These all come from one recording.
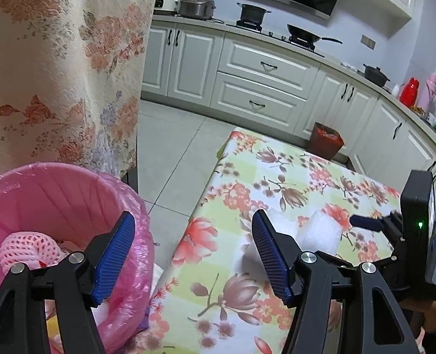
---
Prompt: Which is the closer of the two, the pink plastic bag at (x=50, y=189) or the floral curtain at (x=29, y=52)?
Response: the floral curtain

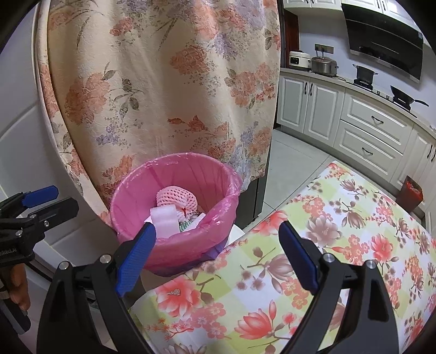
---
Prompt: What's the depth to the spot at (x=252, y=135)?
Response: 0.547m

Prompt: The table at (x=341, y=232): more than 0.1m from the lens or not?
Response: yes

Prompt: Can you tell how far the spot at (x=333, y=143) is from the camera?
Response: 1.367m

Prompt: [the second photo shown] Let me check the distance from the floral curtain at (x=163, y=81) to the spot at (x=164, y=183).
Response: 0.246m

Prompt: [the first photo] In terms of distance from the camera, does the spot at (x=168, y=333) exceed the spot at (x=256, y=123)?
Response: no

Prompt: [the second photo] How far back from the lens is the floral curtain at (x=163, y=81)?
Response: 0.309m

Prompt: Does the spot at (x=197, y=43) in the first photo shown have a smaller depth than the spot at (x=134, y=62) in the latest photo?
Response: no

